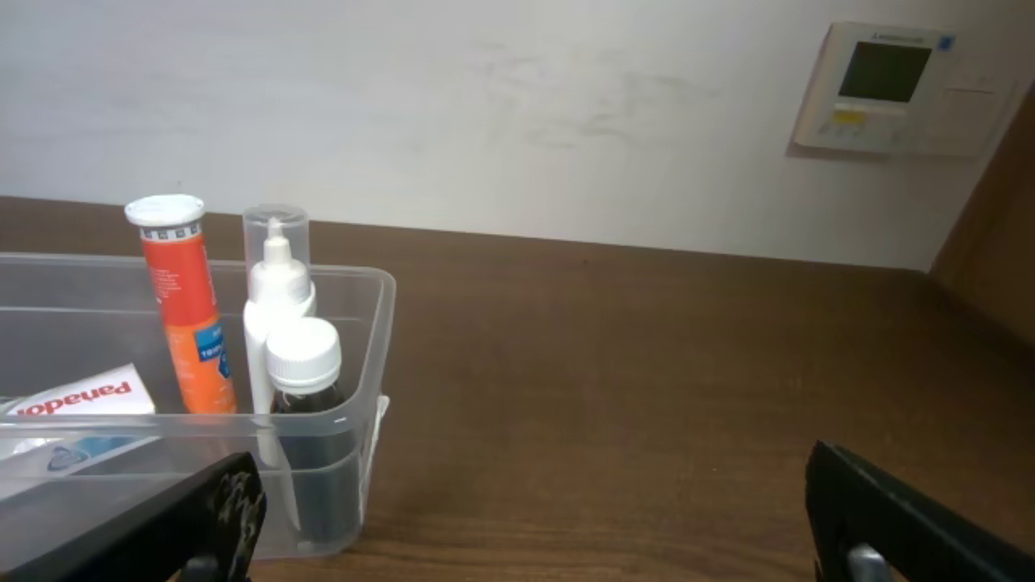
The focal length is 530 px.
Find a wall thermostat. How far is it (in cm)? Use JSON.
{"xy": [885, 63], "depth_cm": 52.7}
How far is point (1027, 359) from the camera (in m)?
0.490
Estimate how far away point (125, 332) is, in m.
0.309
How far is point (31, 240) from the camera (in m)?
0.502
